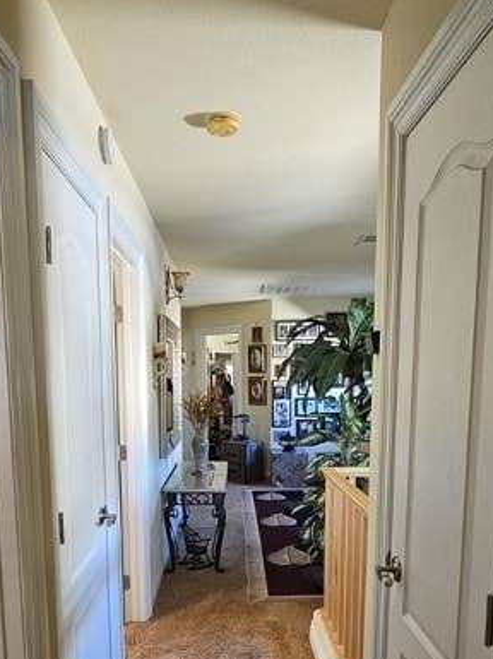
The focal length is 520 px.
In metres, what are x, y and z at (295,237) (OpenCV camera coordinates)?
(0.37, -0.63, 4.28)

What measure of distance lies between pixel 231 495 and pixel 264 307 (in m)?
2.74

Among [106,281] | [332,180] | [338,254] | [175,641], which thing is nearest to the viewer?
[106,281]

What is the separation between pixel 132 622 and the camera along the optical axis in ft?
8.88

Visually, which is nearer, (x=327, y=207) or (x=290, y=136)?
(x=290, y=136)

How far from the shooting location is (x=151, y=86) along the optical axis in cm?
208

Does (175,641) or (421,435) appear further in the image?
(175,641)

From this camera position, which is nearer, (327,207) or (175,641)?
(175,641)

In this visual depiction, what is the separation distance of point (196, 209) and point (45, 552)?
266cm

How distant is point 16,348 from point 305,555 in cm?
342

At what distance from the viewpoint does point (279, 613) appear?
2.88 metres

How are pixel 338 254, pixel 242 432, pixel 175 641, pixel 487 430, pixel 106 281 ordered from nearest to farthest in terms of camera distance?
pixel 487 430, pixel 106 281, pixel 175 641, pixel 338 254, pixel 242 432

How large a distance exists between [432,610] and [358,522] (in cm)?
95

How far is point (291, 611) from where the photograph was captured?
2.91m

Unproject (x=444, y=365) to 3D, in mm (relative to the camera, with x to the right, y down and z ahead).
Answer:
(431, 95, 1158)

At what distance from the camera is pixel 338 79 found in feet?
6.86

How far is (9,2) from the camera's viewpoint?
1.35m

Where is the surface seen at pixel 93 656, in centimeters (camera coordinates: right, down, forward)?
(-55, 118, 162)

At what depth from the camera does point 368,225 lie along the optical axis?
13.1 feet

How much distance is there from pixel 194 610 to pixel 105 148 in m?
2.52

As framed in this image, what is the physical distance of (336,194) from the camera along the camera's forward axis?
3325 millimetres

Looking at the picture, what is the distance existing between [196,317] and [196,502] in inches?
183

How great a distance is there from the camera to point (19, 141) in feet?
4.27
